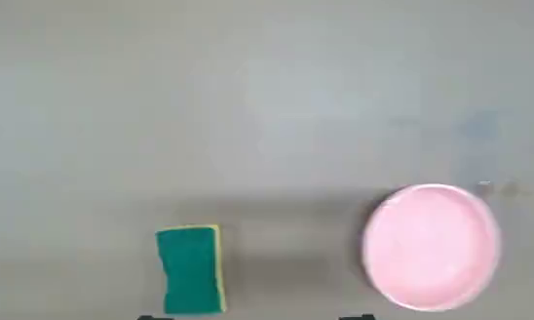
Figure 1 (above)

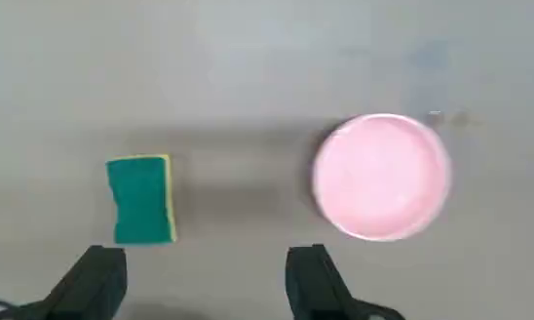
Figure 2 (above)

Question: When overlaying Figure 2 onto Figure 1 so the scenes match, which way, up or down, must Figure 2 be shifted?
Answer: Down

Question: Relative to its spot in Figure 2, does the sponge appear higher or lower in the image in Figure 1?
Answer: Lower

